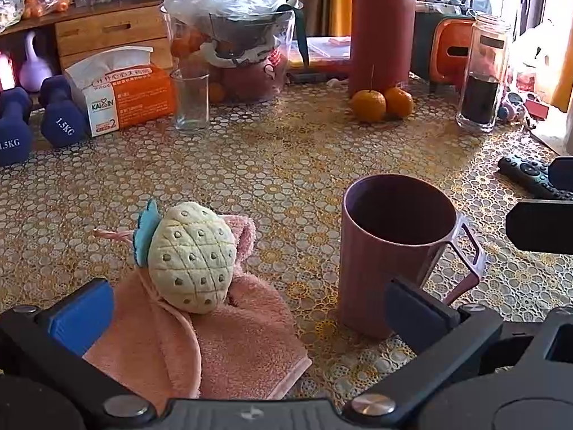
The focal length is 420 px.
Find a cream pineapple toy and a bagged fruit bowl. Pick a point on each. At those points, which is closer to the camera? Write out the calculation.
Cream pineapple toy: at (190, 256), depth ≈ 27.1 cm
Bagged fruit bowl: at (235, 42), depth ≈ 62.0 cm
Comparison: 27.1 < 62.0
Closer to the camera: cream pineapple toy
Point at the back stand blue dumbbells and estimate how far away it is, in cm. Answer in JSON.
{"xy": [64, 123], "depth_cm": 52.2}
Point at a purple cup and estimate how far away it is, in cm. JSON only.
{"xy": [396, 251], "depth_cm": 22.8}
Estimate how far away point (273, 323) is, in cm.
27.4
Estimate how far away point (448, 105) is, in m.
0.665
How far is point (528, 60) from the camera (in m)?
2.242
